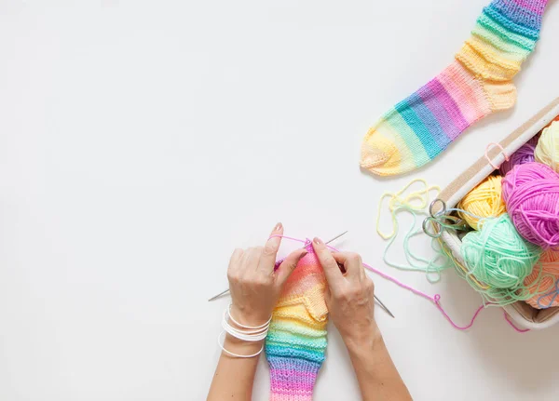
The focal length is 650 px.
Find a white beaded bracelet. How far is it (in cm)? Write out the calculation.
Location: (242, 333)
Endpoints: (224, 329), (265, 337)
Apparent size = √((265 - 224)² + (337 - 329)²) = 42 px
Real size ≈ 5.6 cm
Distance = focal length · real size / apparent size = 650 · 5.6 / 42 = 86.7 cm
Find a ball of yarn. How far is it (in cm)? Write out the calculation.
Location: (498, 254)
Endpoints: (466, 234), (531, 272)
Apparent size = √((531 - 466)² + (272 - 234)²) = 75 px
Real size ≈ 8.7 cm
Distance = focal length · real size / apparent size = 650 · 8.7 / 75 = 75.4 cm
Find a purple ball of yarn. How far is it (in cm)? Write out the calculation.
Location: (520, 156)
Endpoints: (500, 172), (537, 141)
Apparent size = √((537 - 500)² + (172 - 141)²) = 48 px
Real size ≈ 5.9 cm
Distance = focal length · real size / apparent size = 650 · 5.9 / 48 = 79.9 cm
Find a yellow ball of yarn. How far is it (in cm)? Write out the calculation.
Location: (483, 202)
Endpoints: (466, 220), (500, 177)
Apparent size = √((500 - 466)² + (220 - 177)²) = 55 px
Real size ≈ 6.7 cm
Distance = focal length · real size / apparent size = 650 · 6.7 / 55 = 79.2 cm
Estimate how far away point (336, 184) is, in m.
0.904
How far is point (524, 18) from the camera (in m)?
0.861
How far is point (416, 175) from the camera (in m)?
0.900
